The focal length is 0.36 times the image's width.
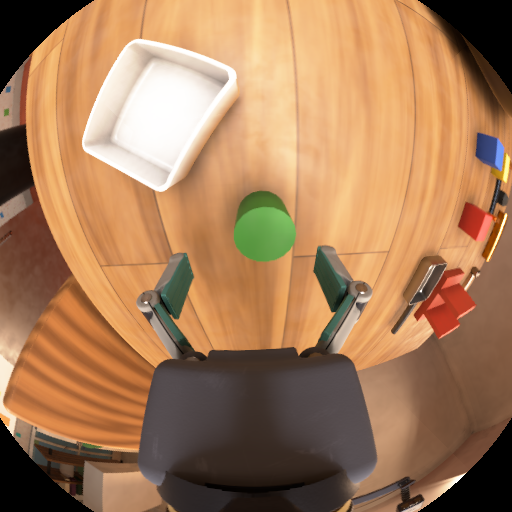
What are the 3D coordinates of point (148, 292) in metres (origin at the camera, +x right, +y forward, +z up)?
(-0.064, 0.094, -0.022)

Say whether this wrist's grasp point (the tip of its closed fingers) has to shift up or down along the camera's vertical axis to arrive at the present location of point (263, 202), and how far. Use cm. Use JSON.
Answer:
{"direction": "up", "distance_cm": 4.4}

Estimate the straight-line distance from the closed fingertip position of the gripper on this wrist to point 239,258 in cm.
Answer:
7.0

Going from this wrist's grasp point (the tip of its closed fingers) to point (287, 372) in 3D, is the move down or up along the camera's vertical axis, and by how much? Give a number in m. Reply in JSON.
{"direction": "down", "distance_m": 0.031}

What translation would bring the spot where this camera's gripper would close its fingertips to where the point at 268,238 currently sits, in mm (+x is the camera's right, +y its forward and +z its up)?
(12, 2, 18)

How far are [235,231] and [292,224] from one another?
0.140 ft

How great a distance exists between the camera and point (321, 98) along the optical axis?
10.9 cm

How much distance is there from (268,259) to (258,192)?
0.199ft

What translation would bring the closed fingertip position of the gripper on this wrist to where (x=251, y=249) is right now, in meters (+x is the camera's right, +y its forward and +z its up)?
(-0.001, 0.008, 0.009)

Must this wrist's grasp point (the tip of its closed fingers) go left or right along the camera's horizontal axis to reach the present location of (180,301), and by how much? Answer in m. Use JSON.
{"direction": "left", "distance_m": 0.048}

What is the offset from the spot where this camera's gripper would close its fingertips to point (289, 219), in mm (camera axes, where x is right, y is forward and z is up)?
(27, -7, 31)

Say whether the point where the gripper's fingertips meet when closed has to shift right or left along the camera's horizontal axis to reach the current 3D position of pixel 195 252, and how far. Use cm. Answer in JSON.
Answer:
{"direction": "left", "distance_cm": 6.6}

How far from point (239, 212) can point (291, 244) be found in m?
0.05

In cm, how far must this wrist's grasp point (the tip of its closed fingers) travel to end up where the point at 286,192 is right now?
7.5

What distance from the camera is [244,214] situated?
0.416ft

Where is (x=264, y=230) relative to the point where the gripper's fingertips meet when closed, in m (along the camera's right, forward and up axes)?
(0.009, -0.002, 0.023)

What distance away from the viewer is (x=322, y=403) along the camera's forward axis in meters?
0.04

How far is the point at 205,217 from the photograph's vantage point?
0.17 meters

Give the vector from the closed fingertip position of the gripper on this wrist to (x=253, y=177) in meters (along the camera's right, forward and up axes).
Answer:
(0.000, 0.017, 0.075)

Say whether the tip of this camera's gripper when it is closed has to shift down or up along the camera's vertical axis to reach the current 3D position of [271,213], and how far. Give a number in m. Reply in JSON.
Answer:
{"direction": "up", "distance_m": 0.034}
